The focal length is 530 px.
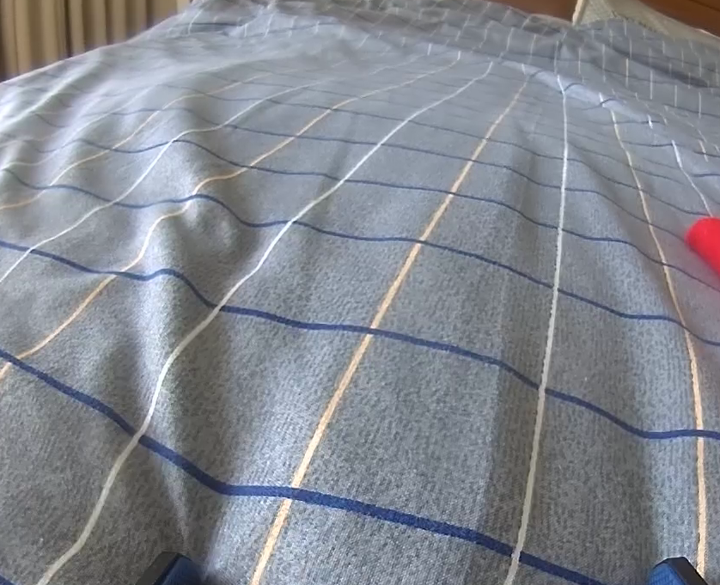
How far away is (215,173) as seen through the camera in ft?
0.766

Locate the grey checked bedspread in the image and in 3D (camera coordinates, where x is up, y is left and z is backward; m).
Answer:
(344, 356), at (-0.016, 0.004, -0.134)

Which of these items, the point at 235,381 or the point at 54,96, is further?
the point at 54,96

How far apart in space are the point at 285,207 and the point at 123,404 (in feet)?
0.373

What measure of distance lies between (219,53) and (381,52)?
0.669 ft

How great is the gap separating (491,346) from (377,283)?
0.136 feet

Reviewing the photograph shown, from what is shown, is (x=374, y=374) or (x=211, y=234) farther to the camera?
(x=211, y=234)

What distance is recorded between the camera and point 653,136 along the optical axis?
410mm

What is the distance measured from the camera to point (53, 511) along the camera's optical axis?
0.093 m

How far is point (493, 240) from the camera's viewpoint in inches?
7.59

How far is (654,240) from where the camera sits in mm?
220

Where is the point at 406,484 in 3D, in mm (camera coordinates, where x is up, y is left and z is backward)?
(-37, -9, -98)

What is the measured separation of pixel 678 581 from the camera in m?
0.071

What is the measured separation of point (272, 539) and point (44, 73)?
0.668 metres

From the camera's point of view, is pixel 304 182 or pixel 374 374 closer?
pixel 374 374

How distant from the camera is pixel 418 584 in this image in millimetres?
79

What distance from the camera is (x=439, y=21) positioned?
0.986 m

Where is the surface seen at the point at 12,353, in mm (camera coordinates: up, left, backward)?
(-12, 104, -133)
